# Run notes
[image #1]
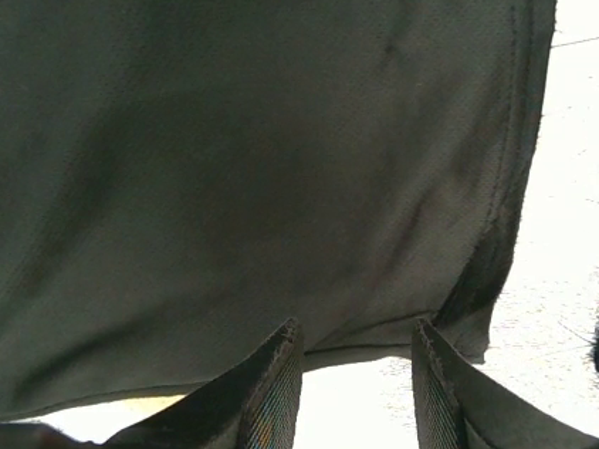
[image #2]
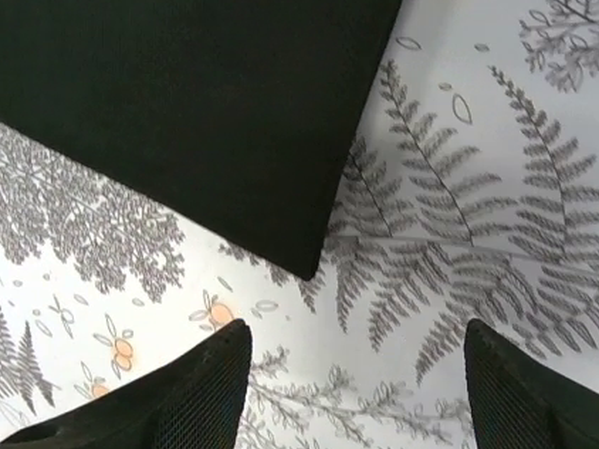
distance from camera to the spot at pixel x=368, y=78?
The distance between the lens and the spot at pixel x=368, y=78 is 15.6 cm.
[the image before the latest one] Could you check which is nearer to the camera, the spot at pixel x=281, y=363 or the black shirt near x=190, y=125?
Checking the spot at pixel x=281, y=363 against the black shirt near x=190, y=125, the one with less depth is the spot at pixel x=281, y=363.
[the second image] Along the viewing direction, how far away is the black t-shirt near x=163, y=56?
Measured from the camera, the black t-shirt near x=163, y=56 is 18.5 cm away.
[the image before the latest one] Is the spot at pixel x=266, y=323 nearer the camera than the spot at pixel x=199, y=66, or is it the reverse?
Of the spot at pixel x=266, y=323 and the spot at pixel x=199, y=66, the lower depth value goes to the spot at pixel x=199, y=66.
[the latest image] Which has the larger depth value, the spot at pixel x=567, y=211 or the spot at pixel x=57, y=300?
Between the spot at pixel x=567, y=211 and the spot at pixel x=57, y=300, the one lying at greater depth is the spot at pixel x=57, y=300.
